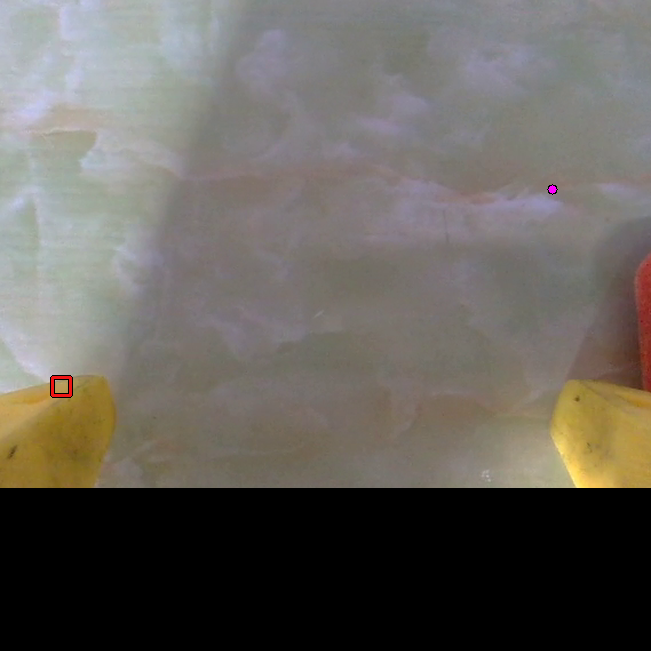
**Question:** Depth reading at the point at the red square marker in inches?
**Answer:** ~3.4 inches

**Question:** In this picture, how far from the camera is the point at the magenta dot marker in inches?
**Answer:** ~3.7 inches

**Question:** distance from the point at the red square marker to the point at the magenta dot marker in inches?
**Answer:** ~4.2 inches

